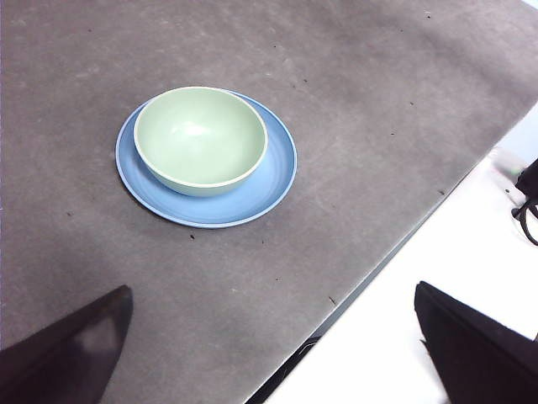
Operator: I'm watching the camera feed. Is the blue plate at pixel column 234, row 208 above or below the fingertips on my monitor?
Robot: Above
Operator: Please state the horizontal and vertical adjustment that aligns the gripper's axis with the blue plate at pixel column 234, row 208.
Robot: 0.047m to the left / 0.083m down
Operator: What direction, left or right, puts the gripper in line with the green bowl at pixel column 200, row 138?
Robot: Left
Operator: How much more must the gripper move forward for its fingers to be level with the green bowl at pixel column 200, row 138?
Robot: 0.358m
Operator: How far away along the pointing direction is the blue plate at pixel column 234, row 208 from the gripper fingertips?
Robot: 0.287m
